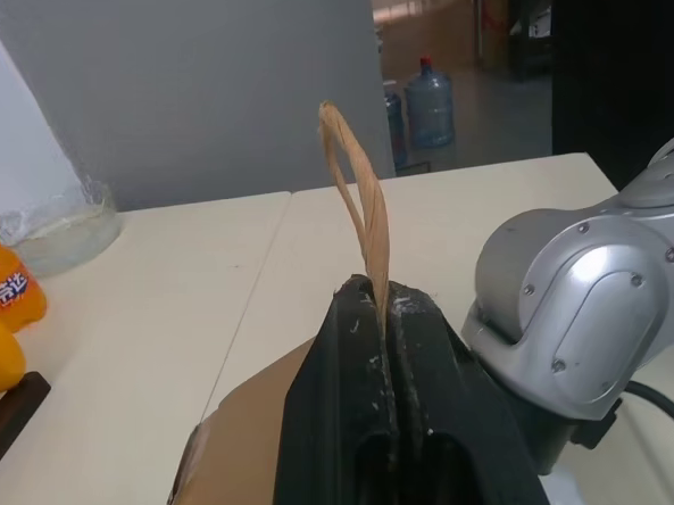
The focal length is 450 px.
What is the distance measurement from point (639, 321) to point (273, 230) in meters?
0.437

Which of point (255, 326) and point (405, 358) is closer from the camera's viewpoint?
point (405, 358)

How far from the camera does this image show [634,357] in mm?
156

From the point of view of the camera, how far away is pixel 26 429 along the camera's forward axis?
362mm

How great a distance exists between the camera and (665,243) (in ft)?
0.513

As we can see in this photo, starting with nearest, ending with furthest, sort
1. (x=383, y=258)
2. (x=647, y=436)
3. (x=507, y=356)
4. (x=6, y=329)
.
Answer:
(x=383, y=258), (x=507, y=356), (x=647, y=436), (x=6, y=329)

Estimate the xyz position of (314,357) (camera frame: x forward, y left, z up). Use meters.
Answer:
(0.070, 0.004, -0.016)

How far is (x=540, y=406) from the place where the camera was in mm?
161

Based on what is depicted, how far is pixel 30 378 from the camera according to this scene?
38.3cm

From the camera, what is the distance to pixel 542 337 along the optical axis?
0.154m

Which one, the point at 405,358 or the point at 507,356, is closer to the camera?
the point at 405,358

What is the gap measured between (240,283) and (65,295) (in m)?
0.227

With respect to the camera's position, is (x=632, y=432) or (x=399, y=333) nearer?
(x=399, y=333)

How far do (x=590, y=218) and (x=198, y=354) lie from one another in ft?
1.101

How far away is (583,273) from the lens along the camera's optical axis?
0.151 metres

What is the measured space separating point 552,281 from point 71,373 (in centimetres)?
41.9

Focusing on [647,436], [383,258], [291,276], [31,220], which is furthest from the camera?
[31,220]

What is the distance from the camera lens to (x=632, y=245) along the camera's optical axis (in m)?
0.152

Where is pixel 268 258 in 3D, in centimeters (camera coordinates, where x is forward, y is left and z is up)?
(49.8, 7.6, -0.7)

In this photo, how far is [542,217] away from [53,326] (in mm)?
495

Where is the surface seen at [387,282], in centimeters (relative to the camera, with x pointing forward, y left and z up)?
(8.7, -1.0, -0.6)

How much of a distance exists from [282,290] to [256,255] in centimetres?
8.1

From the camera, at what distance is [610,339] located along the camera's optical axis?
0.153 m
